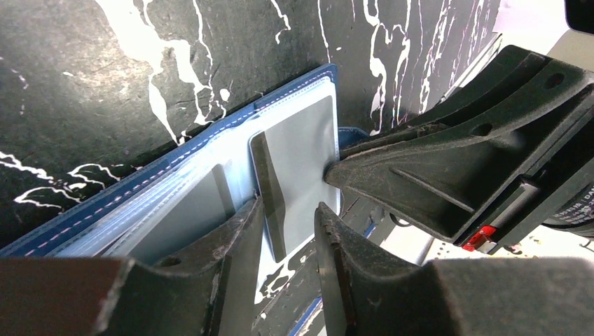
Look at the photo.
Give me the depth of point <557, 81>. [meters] Around 0.132 meters.
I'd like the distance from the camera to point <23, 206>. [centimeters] The depth is 7.8 centimeters.
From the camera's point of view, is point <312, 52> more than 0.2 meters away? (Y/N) N.
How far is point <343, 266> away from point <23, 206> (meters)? That's roughly 0.084 meters.
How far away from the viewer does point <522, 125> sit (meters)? Around 0.134 meters.
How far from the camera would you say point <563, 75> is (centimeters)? It's 12.9 centimeters away.
